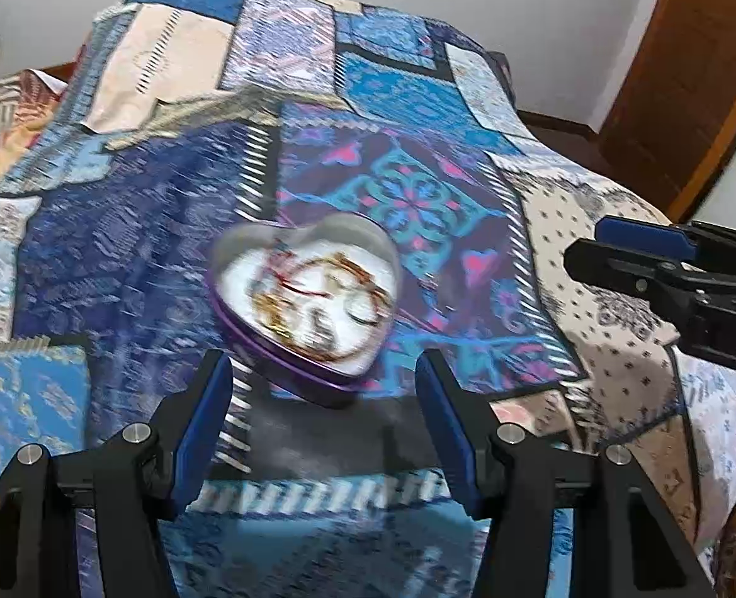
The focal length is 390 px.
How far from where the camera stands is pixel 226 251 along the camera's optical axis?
0.182 metres

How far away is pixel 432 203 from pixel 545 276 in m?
0.110

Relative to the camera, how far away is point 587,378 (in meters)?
0.224

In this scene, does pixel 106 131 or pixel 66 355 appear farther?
pixel 106 131

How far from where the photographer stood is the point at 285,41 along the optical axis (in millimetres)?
513

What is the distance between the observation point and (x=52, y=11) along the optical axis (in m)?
0.720

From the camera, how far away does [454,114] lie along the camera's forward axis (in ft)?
1.753

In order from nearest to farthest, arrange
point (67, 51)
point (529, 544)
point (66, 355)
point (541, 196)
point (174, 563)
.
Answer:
point (529, 544) → point (174, 563) → point (66, 355) → point (541, 196) → point (67, 51)

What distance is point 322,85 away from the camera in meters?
0.489

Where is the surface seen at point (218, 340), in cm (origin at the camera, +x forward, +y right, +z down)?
(18.4, -7.5, 2.2)

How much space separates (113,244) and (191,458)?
0.587ft

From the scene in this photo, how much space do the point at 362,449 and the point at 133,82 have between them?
1.601ft

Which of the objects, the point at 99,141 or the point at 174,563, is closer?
the point at 174,563

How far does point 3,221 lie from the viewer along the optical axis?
20.5 centimetres

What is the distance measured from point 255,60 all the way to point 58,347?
0.485 meters

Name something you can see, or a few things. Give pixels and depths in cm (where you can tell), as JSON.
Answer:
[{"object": "wooden door", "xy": [702, 44]}, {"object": "purple heart-shaped tin", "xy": [308, 296], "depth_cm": 18.5}, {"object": "patchwork bedspread", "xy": [418, 63], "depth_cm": 59.0}]

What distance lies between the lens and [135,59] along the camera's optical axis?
0.374 m

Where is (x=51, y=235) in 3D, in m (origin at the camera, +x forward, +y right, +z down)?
(0.205, -0.224, -0.040)
